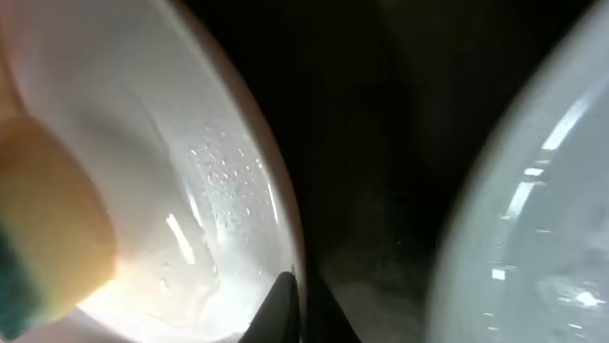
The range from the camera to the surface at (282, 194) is 9.4 centimetres.
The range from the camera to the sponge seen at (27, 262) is 10.9 centimetres.
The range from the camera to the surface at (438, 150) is 8.1 centimetres.
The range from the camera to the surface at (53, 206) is 11.6 centimetres.
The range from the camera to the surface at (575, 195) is 7.6 centimetres.
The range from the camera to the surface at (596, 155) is 7.2 centimetres.
